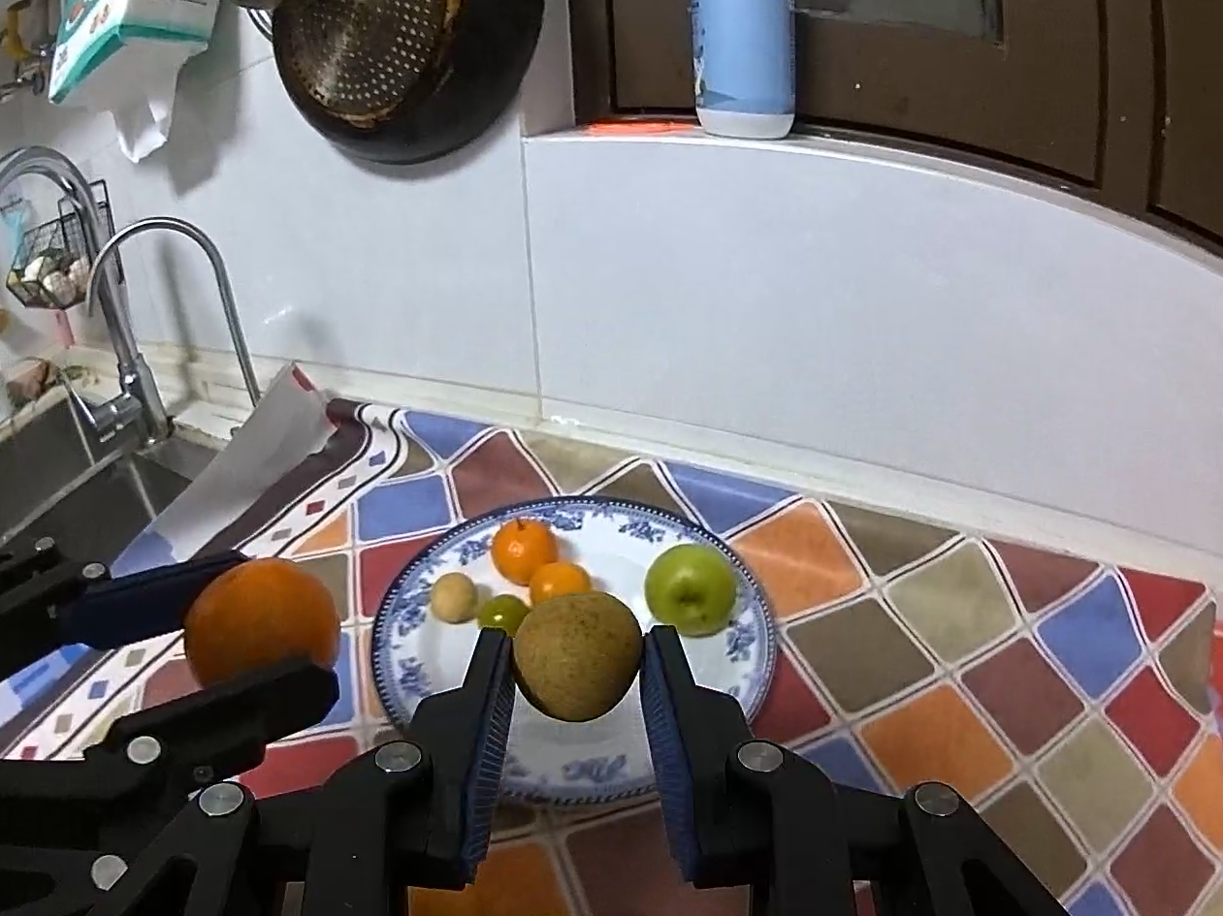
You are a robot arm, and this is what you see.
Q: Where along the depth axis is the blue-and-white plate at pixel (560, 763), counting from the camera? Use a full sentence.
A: In camera coordinates, the blue-and-white plate at pixel (560, 763) has a depth of 25.0 cm.
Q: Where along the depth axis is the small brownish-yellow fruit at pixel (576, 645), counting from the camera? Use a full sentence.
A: In camera coordinates, the small brownish-yellow fruit at pixel (576, 645) has a depth of 10.9 cm.
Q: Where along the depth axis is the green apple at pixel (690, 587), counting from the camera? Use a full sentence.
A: In camera coordinates, the green apple at pixel (690, 587) has a depth of 29.8 cm.
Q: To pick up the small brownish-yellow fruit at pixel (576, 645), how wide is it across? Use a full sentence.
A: The small brownish-yellow fruit at pixel (576, 645) is approximately 2.5 cm in width.
